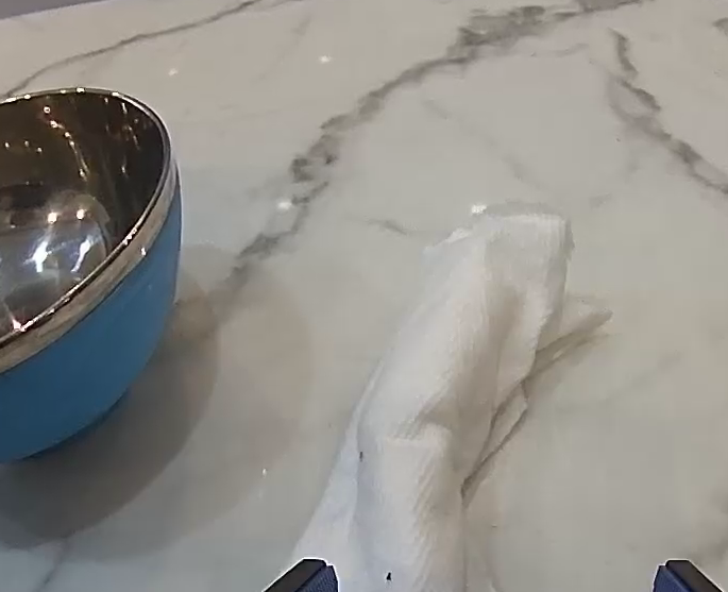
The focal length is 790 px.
Prompt: Give a pixel on the cloth, and its distance along the optical axis in metres.
Response: (445, 436), 0.195 metres

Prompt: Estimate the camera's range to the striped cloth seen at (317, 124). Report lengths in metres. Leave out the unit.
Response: Not visible.

